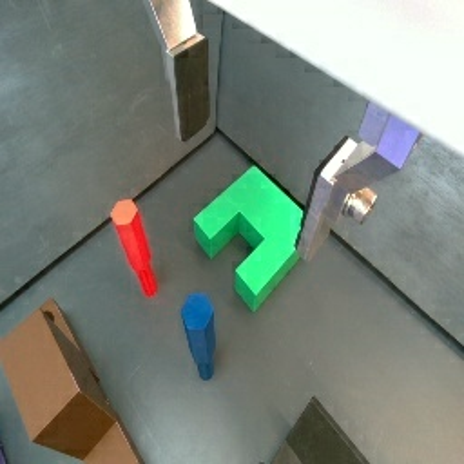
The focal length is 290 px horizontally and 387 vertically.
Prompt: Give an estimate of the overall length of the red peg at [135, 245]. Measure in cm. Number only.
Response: 9.9

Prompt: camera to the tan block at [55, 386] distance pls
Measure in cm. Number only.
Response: 17.3

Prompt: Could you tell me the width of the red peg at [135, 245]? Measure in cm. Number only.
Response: 2.0

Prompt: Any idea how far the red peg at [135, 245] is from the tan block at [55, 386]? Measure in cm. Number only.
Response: 10.2

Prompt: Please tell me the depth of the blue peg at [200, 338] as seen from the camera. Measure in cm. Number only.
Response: 20.0

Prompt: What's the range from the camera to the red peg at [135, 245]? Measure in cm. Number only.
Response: 24.9

